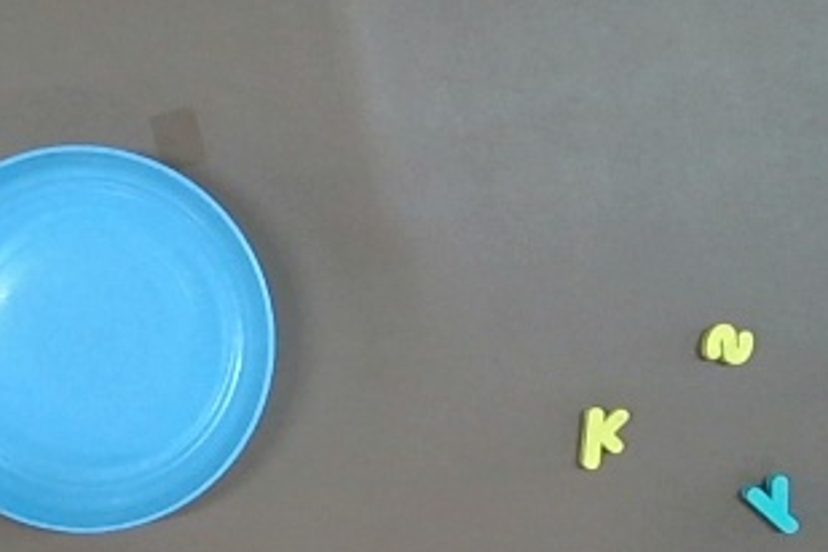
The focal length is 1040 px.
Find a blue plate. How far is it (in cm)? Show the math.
Pixel: (79, 338)
Endpoints: (83, 146), (83, 531)
Span in the image = 531 - 146 = 385 px
Physical span ≈ 19.9 cm
Distance from the camera = focal length × physical span / span in the image = 1040 × 19.9 / 385 = 53.8 cm
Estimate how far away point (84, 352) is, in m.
0.55
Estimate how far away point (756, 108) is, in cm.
54.5
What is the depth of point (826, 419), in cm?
56.2
